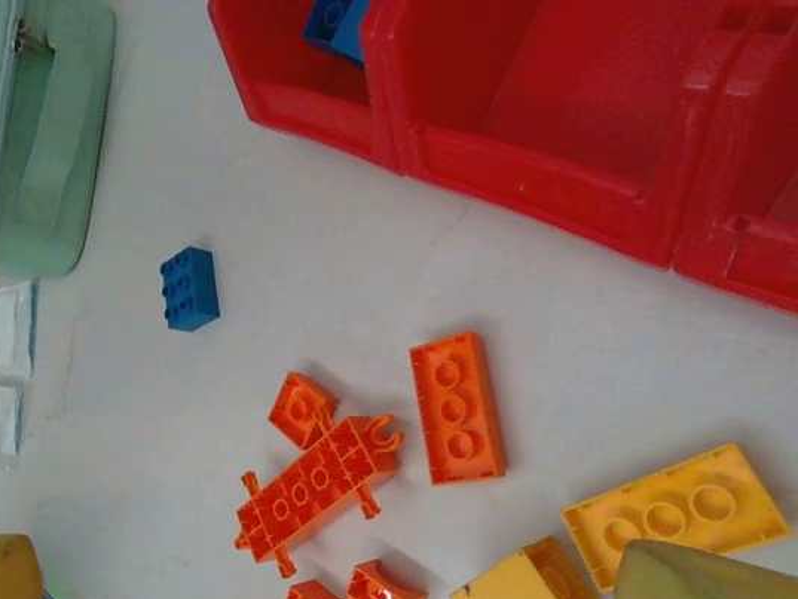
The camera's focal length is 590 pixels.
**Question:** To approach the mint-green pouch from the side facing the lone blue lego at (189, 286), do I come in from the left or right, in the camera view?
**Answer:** Right.

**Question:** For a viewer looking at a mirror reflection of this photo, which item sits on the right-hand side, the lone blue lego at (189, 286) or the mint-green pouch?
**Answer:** The mint-green pouch.

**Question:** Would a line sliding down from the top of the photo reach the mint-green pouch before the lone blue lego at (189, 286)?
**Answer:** Yes.

